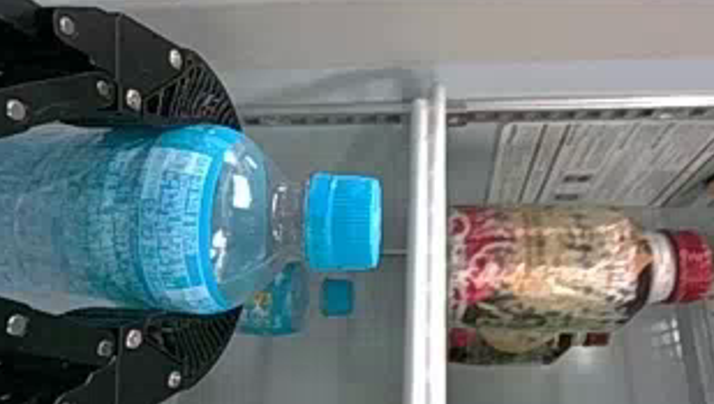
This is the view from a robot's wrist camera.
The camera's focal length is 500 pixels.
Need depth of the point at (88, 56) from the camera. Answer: 12 cm
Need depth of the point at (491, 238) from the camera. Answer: 23 cm
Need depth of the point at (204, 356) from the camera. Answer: 16 cm
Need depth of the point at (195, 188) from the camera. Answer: 15 cm
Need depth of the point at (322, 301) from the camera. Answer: 41 cm
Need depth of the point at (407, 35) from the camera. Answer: 23 cm
